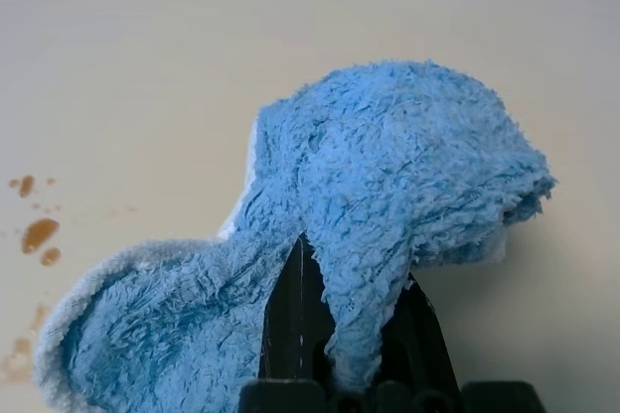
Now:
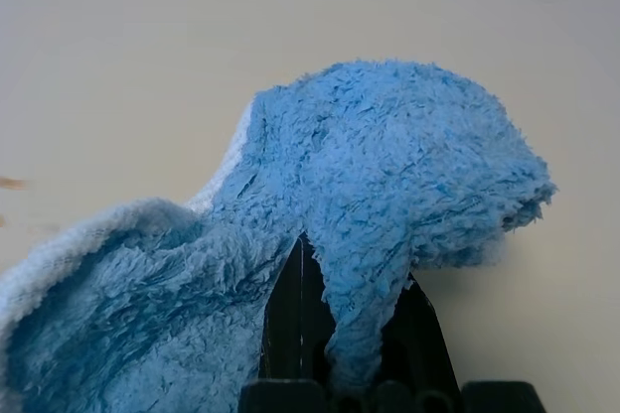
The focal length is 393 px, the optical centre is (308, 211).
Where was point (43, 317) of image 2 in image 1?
on the gripper
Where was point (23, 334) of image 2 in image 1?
on the gripper
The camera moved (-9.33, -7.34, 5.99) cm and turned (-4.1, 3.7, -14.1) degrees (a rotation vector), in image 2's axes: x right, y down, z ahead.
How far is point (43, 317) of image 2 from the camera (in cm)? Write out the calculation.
Same point in image 1: it moves with the camera, so can't triangulate
Depth: about 7.8 cm
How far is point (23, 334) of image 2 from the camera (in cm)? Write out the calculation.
Same point in image 1: it moves with the camera, so can't triangulate
Depth: about 7.6 cm
